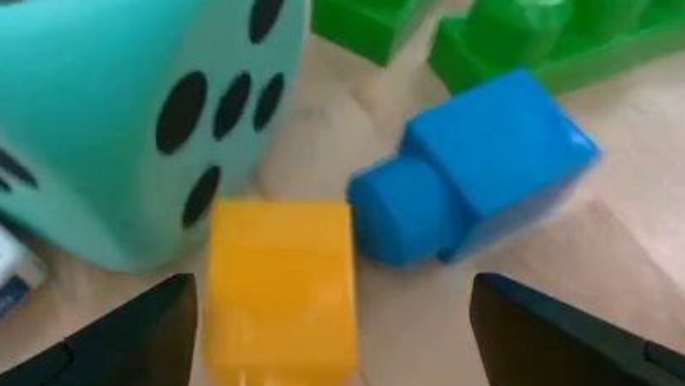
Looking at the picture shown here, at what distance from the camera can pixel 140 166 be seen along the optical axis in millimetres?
95

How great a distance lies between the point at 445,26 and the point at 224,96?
0.285 ft

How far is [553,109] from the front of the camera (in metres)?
0.143

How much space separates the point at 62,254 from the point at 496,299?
4.41 inches

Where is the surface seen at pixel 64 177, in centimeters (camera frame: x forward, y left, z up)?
(9.0, 4.8, 0.3)

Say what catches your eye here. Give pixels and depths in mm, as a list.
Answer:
- yellow brick (277, 301): 111 mm
- blue brick (475, 165): 133 mm
- cyan die (64, 57): 80 mm

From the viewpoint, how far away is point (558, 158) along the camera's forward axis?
0.446 ft

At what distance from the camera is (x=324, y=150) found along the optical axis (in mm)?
168

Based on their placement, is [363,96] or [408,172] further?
[363,96]

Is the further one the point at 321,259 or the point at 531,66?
the point at 531,66

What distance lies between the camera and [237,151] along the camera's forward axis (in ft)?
0.448

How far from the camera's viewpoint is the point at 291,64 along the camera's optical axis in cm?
14.7

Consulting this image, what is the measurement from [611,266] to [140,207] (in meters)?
0.129

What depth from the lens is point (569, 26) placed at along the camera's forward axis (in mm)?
171

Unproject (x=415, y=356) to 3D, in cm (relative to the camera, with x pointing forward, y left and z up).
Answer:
(14.0, -1.8, -4.2)

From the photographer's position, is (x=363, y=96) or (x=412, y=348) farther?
(x=363, y=96)

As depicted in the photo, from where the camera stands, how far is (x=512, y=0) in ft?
0.505

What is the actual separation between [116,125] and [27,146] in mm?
15
